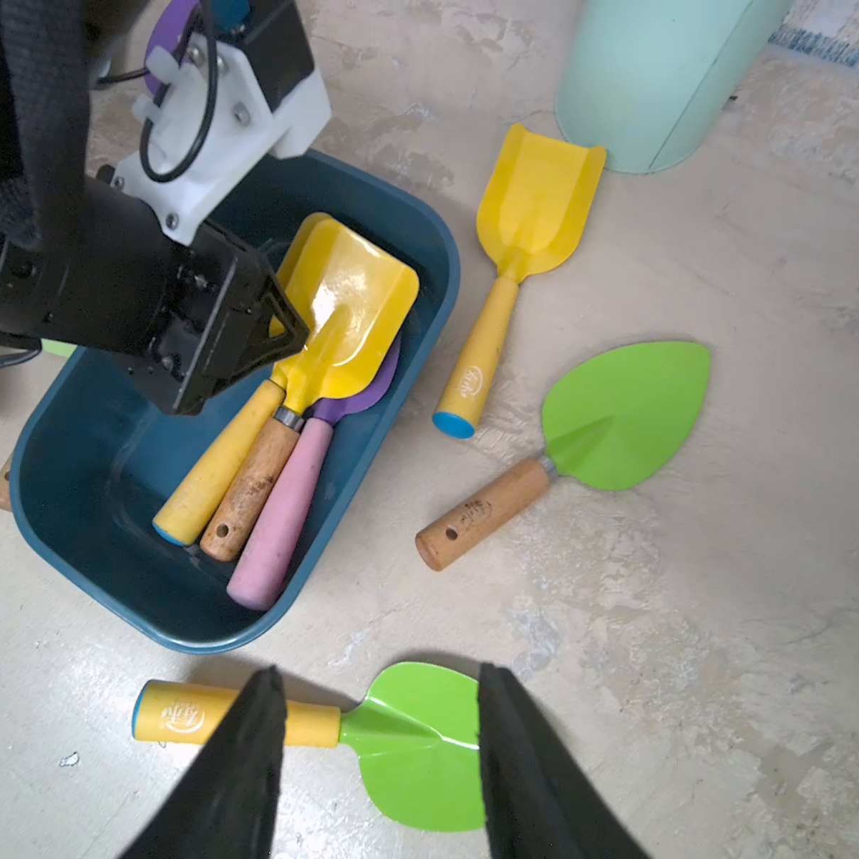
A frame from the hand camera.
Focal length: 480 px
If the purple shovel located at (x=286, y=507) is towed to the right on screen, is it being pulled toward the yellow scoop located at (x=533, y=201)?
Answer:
Yes.
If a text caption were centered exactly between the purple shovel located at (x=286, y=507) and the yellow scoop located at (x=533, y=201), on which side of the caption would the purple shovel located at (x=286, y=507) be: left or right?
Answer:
Left.
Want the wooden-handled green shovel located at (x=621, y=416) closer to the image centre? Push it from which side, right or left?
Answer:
Right.
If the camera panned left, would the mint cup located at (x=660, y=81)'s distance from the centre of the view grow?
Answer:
Yes.
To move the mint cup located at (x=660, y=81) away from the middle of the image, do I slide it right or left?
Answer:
Right.
